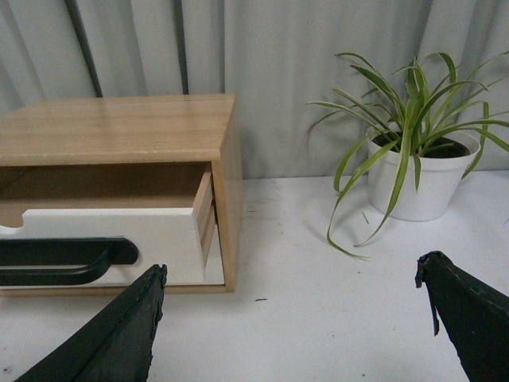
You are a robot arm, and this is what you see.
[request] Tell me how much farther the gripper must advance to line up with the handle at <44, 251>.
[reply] 125 mm forward.
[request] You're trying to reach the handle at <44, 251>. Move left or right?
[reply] I'm going with left.
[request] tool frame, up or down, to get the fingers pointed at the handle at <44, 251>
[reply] The gripper should go down.
